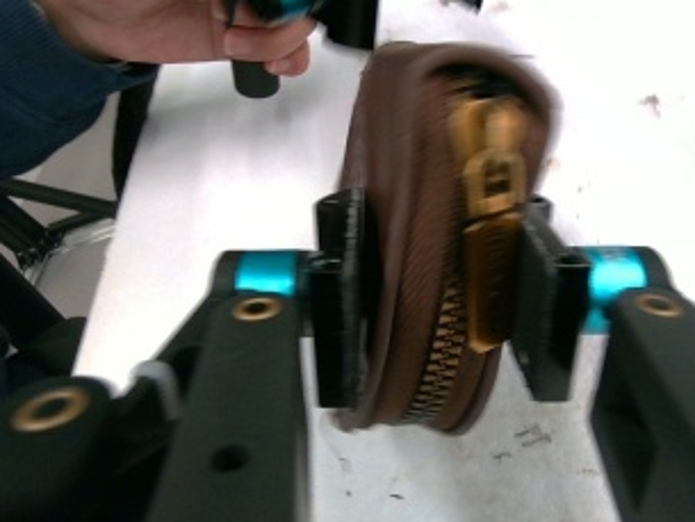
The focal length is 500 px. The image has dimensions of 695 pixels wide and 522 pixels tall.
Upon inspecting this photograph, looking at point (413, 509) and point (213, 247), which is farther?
point (213, 247)

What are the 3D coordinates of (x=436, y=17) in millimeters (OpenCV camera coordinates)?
(55, -151, 300)

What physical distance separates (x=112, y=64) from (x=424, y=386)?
0.25 m

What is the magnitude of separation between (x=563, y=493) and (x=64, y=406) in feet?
0.36

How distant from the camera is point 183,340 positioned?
7.5cm

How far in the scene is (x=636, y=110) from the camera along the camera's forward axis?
188mm

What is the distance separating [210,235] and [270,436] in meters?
0.20

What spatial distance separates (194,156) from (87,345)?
12.5 centimetres

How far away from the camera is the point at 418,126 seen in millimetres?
95

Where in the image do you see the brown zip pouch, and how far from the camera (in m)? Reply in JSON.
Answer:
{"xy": [409, 213], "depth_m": 0.093}

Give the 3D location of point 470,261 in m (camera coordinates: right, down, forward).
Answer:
(0.023, 0.000, 0.093)

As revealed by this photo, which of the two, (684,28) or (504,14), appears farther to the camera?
(504,14)

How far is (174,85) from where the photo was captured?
381 millimetres

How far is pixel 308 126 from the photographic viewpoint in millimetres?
271

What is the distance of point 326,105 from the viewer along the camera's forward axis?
278 millimetres

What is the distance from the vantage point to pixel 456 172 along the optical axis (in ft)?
0.30

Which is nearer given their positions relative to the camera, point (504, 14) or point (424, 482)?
point (424, 482)

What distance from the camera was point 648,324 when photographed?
6.6 centimetres
